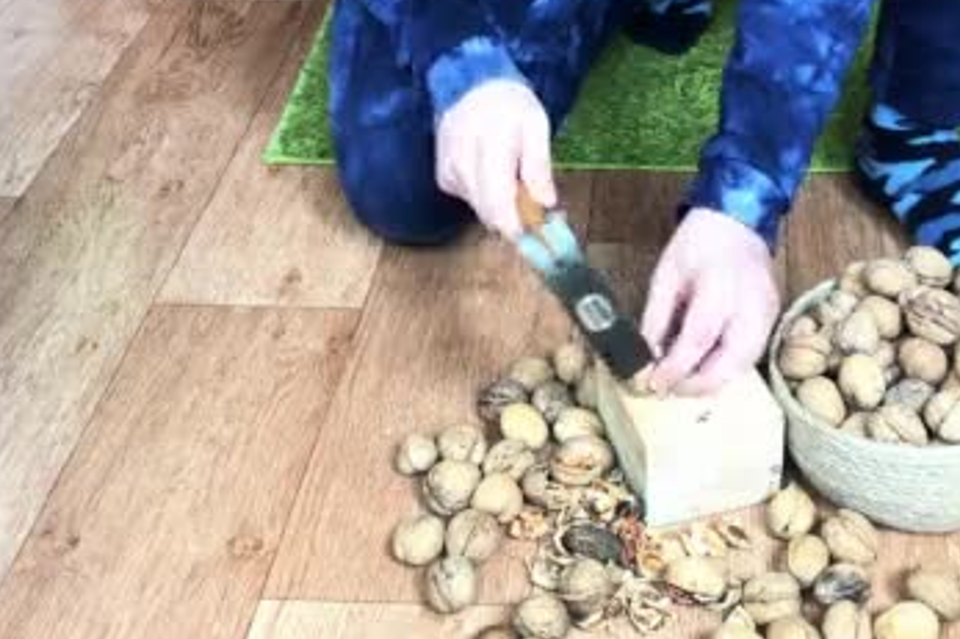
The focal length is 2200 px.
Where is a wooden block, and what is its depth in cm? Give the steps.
Location: (695, 446)
Edges: (610, 435), (784, 457)
Size in pixels = sqrt((784 - 610)^2 + (457 - 435)^2) = 175 px
Real size ≈ 12.3 cm
Depth = focal length * real size / size in pixels = 2200 * 12.3 / 175 = 154.6 cm
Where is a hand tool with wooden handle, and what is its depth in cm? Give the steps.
Location: (579, 289)
Edges: (518, 189), (637, 372)
Size in pixels = sqrt((637 - 518)^2 + (372 - 189)^2) = 218 px
Real size ≈ 14.7 cm
Depth = focal length * real size / size in pixels = 2200 * 14.7 / 218 = 148.3 cm
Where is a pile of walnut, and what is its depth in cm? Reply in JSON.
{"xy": [634, 562], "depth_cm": 155.1}
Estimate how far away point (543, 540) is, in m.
1.584
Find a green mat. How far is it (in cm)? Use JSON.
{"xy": [673, 95], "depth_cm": 206.6}
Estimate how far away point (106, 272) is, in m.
1.879
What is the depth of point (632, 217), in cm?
192.3
